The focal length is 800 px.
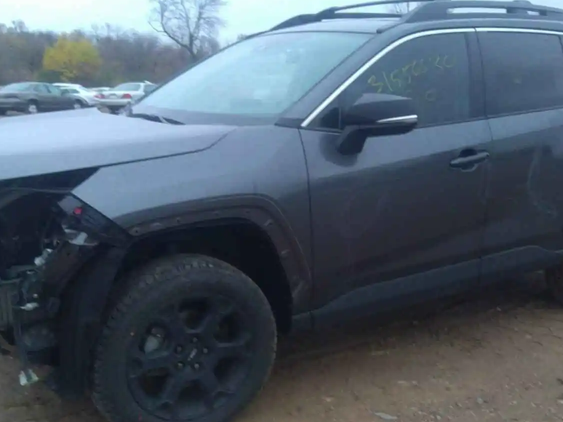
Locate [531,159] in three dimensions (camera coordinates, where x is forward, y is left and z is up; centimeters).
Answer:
(454, -143, 29)

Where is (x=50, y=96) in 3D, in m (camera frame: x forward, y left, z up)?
(30.21, 8.48, 4.19)

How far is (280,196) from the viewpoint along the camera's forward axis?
356cm

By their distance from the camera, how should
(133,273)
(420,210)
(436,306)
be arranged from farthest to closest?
(436,306) > (420,210) > (133,273)

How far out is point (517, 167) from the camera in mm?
4475

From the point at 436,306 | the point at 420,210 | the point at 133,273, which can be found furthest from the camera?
the point at 436,306

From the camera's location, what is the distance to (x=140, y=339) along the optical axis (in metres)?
3.33

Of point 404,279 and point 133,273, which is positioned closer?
point 133,273

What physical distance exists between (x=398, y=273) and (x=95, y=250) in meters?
1.59

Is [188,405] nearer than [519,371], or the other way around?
[188,405]

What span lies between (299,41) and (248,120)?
0.83 meters

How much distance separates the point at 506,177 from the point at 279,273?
60.0 inches

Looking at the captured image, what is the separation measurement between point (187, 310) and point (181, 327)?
9 cm

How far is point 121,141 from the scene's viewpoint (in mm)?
3416

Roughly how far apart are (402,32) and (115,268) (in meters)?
1.99

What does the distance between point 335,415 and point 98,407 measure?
3.72ft

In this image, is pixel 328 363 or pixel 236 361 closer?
pixel 236 361

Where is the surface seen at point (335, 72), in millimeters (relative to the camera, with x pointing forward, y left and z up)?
(3975, -266, 682)

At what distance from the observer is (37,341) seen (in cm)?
327

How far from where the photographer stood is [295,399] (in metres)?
3.98

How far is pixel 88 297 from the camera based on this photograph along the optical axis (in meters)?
3.23

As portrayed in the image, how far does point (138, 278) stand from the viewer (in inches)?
131

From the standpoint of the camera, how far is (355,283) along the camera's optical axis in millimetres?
3927
